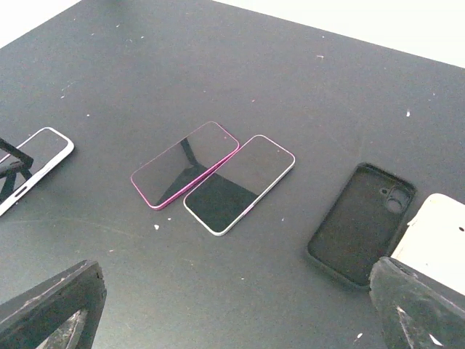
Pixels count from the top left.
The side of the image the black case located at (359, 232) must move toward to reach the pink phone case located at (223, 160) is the left.
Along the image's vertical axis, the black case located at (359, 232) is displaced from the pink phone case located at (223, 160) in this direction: down.
